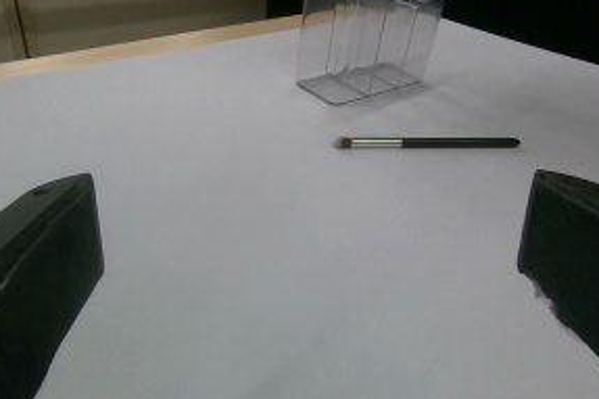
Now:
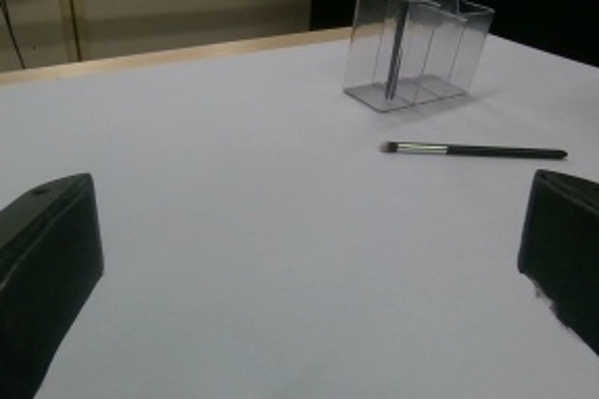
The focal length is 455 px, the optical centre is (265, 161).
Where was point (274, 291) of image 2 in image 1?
[221, 312]
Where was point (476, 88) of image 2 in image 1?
[430, 76]
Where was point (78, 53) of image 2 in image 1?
[25, 47]
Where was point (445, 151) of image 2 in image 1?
[400, 144]
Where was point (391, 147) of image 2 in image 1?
[345, 143]
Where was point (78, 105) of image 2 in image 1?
[8, 110]
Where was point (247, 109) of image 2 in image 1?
[194, 107]
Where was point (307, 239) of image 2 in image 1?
[257, 249]
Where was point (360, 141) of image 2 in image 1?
[316, 135]
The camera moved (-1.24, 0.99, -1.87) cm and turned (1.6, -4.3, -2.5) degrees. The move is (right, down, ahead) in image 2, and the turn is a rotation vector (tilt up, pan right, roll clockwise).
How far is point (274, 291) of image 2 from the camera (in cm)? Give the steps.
Match in image 1: (221, 312)
Lens distortion: small
Corrected for the turn = (221, 312) rotated by (-1.6, 4.3, 2.5) degrees = (248, 324)
Shift in y = 324 - 291 = 33 px
Pixels from centre = 324 - 161 = 163 px
Depth = (focal length × move down - pixels from centre × move ahead) / shift = (455 × 0.99 - 163 × (-1.87)) / 33 = (450.45 - (-304.81)) / 33 = 755.26 / 33 = 22.9 cm
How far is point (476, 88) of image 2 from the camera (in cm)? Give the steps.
Match in image 1: (430, 76)
Lens distortion: small
Corrected for the turn = (430, 76) rotated by (-1.6, 4.3, 2.5) degrees = (472, 95)
Shift in y = 95 - 88 = 7 px, too small to triangulate
Estimated depth ≈ 48.3 cm
